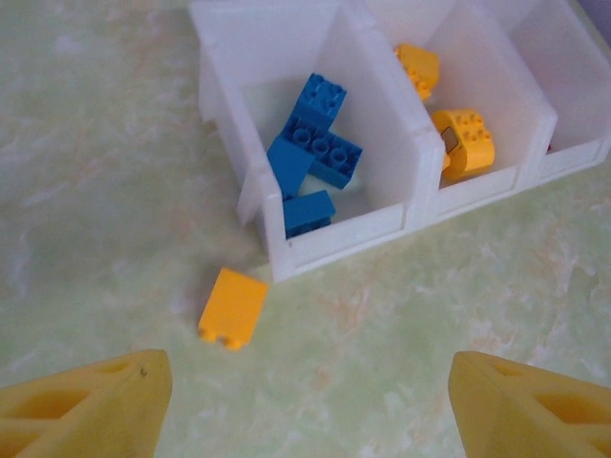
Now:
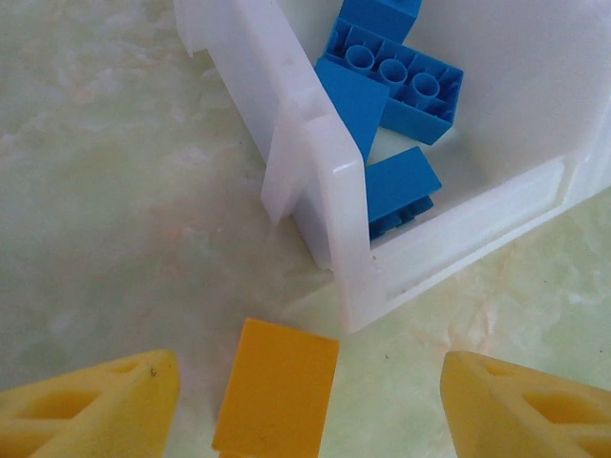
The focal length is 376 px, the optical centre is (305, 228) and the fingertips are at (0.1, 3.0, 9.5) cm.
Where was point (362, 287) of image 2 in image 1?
[281, 258]
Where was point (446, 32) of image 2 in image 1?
[356, 126]
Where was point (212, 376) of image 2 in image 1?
[198, 304]
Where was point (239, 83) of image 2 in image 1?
[230, 143]
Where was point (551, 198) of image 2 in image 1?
[398, 225]
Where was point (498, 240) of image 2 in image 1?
[363, 245]
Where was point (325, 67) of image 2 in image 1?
[278, 142]
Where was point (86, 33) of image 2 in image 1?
[143, 104]
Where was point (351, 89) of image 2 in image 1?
[290, 156]
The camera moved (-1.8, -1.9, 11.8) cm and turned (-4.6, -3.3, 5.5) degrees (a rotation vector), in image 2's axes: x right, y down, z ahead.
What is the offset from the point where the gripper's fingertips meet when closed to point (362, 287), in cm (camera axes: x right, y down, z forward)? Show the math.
Same point in image 1: (281, 258)
Lens distortion: small
Corrected for the turn = (281, 258) rotated by (4.6, 3.3, -5.5) degrees = (304, 229)
Disparity in x = 304 − 362 = -58 px
Pixels from centre = 304 − 305 = -1 px
Depth = (focal length × move right − pixels from centre × move ahead) / disparity = (376 × (-1.8) − (-1) × 11.8) / (-58) = (-676.8 − (-11.8)) / (-58) = -665 / (-58) = 11.5 cm
Right of the camera = (x − centre x) × depth / focal length = (362 − 305) × 11.5 / 376 = 1.7 cm
Down from the camera = (y − centre y) × depth / focal length = (287 − 228) × 11.5 / 376 = 1.8 cm
Offset = (right, down, depth) − fingertips = (1.7, 1.8, 11.5) − (0.1, 3.0, 9.5) = (1.6, -1.2, 2.0) cm
Between the fingers? no
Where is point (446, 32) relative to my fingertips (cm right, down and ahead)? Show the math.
Same point in image 1: (356, 126)
Lens distortion: small
Corrected for the turn = (356, 126) rotated by (4.6, 3.3, -5.5) degrees = (368, 86)
Disparity in x = 368 − 446 = -78 px
Pixels from centre = 368 − 305 = 63 px
Depth = (focal length × move right − pixels from centre × move ahead) / disparity = (376 × (-1.8) − 63 × 11.8) / (-78) = (-676.8 − 743.4) / (-78) = -1420.2 / (-78) = 18.2 cm
Right of the camera = (x − centre x) × depth / focal length = (446 − 305) × 18.2 / 376 = 6.8 cm
Down from the camera = (y − centre y) × depth / focal length = (32 − 228) × 18.2 / 376 = -9.5 cm
Offset = (right, down, depth) − fingertips = (6.8, -9.5, 18.2) − (0.1, 3.0, 9.5) = (6.7, -12.5, 8.7) cm
Between the fingers? no
